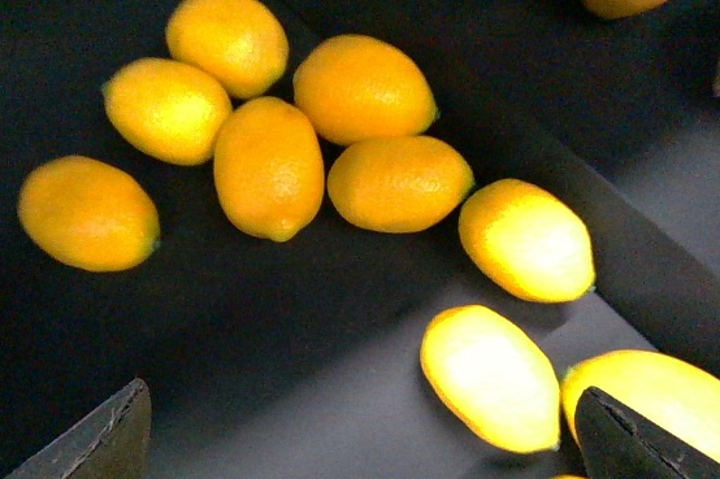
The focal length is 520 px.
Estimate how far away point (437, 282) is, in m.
0.311
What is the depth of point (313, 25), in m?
0.387
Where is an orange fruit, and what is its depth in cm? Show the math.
Position in the image: (83, 209)
Edges: (21, 192), (158, 237)
Apparent size = √((158 − 21)² + (237 − 192)²) = 144 px
Real size ≈ 8.4 cm
Depth = focal length × real size / apparent size = 520 × 8.4 / 144 = 30.3 cm
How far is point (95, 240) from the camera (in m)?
0.292
